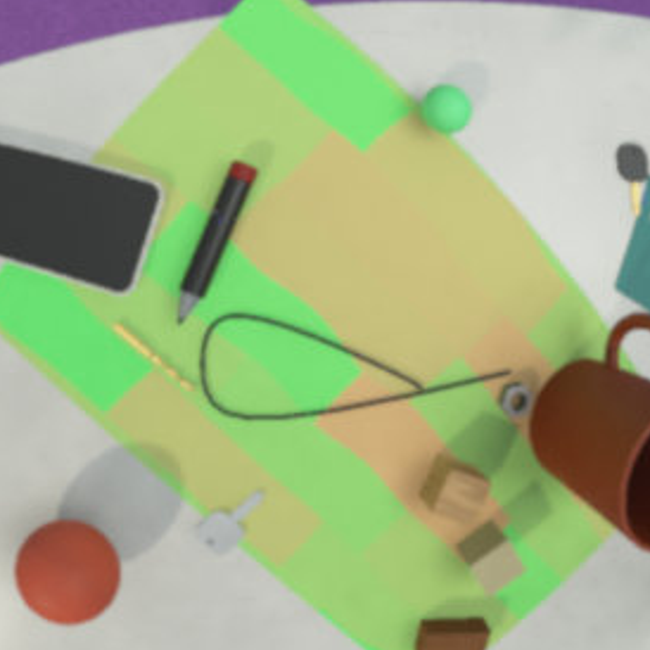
Out of the cube near (454,489) and the ball near (67,572), closest to the camera is the ball.
Along the camera's viewing axis, the nut near (523,399) is 14 inches out.
The distance between the lens and the key near (226,527) is 14 inches.
Measured from the camera, the farther of the surface at (613,470) and the surface at (539,572) is the surface at (539,572).
